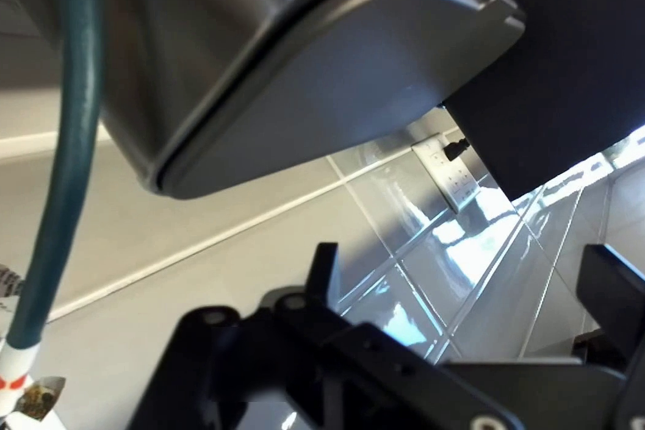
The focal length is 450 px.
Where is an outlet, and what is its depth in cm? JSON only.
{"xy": [457, 185], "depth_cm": 72.7}
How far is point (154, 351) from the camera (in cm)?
27.0
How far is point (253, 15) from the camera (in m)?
0.107
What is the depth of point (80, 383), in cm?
23.6
